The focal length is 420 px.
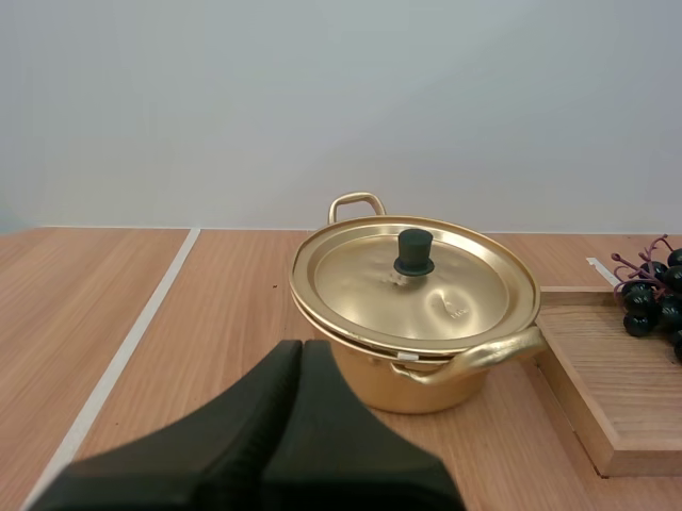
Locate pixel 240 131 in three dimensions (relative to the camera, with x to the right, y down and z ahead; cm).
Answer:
(-11.5, -13.1, 43.8)

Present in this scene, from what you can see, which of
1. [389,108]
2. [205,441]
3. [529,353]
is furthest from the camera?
[389,108]

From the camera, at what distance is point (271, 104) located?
16.73 inches

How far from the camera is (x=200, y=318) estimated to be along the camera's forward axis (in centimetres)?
35.4

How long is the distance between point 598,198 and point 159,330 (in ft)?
1.63

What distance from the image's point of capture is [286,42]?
15.49 inches

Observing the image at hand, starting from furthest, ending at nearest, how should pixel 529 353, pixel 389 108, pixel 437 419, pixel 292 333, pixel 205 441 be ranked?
1. pixel 389 108
2. pixel 292 333
3. pixel 437 419
4. pixel 529 353
5. pixel 205 441

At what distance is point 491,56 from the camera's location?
0.41 m

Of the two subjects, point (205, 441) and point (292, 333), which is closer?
point (205, 441)

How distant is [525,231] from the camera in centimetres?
51.1

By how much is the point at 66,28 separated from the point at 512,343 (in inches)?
18.35

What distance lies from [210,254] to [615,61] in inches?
18.10

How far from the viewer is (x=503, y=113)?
0.43m

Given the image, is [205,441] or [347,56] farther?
[347,56]

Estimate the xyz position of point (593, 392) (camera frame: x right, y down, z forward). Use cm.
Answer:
(16.9, 9.6, 28.4)

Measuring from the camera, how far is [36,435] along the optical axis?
25.3 centimetres

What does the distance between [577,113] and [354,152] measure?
0.24 m

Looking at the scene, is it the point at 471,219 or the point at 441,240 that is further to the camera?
the point at 471,219

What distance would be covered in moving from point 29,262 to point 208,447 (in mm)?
475

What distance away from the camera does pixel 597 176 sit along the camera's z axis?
1.562ft

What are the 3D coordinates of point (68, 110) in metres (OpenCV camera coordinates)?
(-0.289, -0.150, 0.424)

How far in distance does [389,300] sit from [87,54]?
38.1 centimetres

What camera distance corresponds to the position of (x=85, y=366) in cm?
30.3
